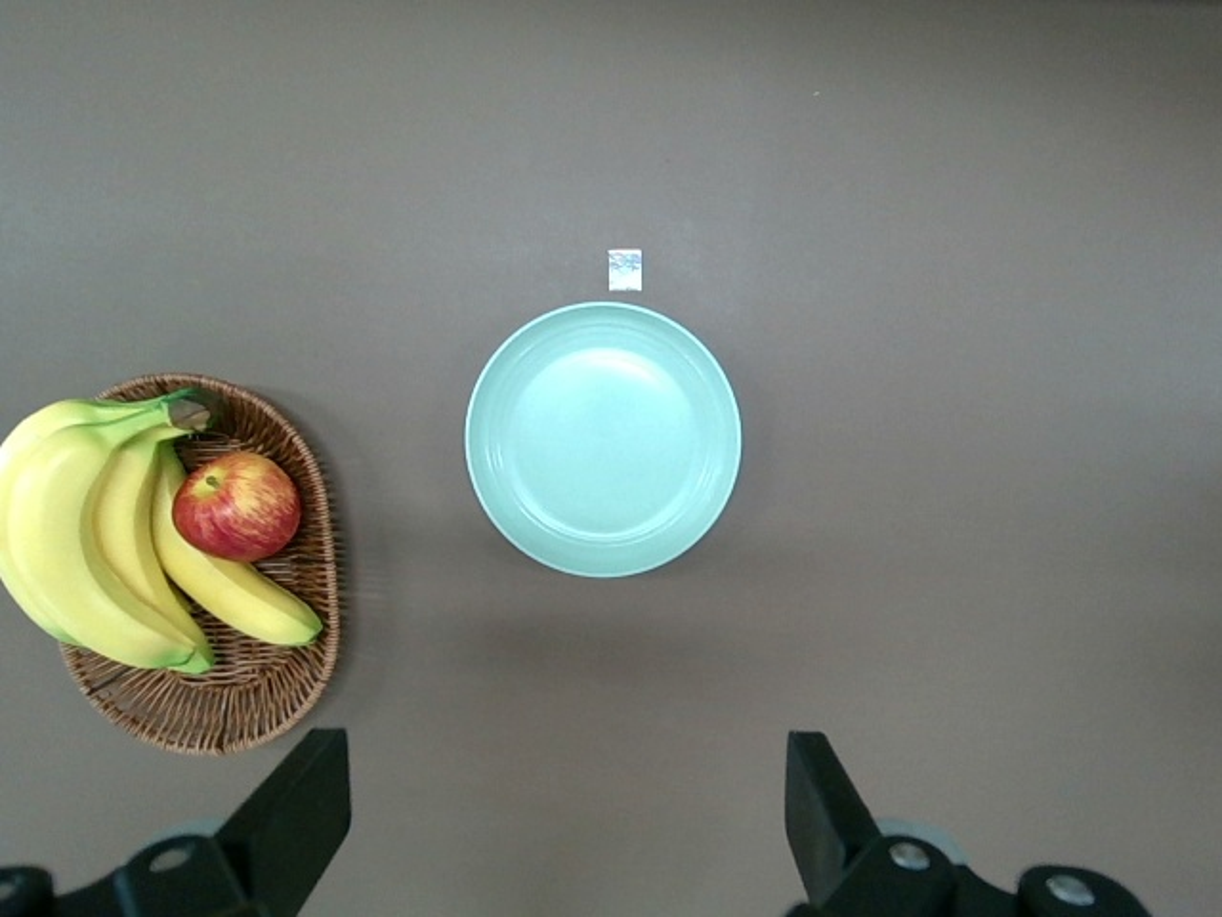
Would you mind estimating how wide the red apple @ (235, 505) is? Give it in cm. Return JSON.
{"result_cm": 7.6}
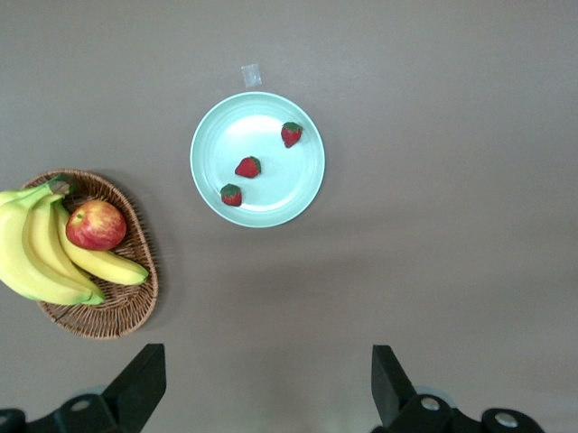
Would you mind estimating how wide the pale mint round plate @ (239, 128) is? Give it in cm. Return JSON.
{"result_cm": 19.7}
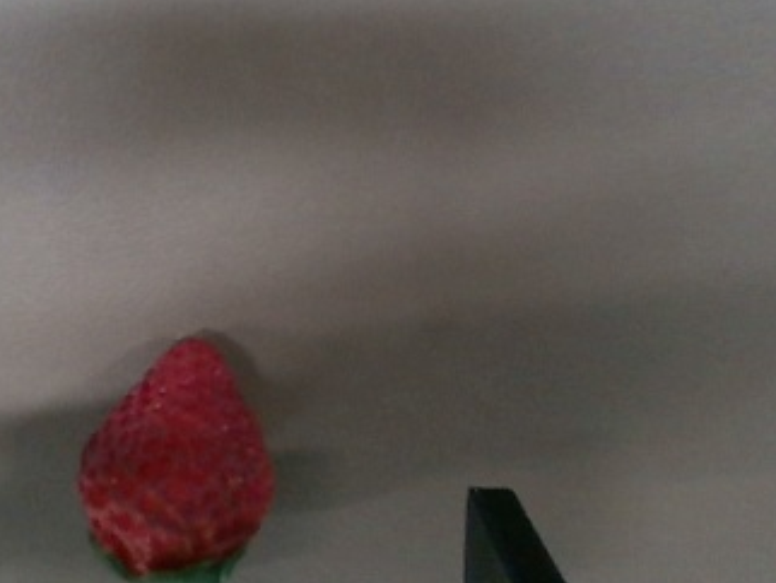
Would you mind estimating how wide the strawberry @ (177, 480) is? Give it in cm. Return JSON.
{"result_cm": 3.0}
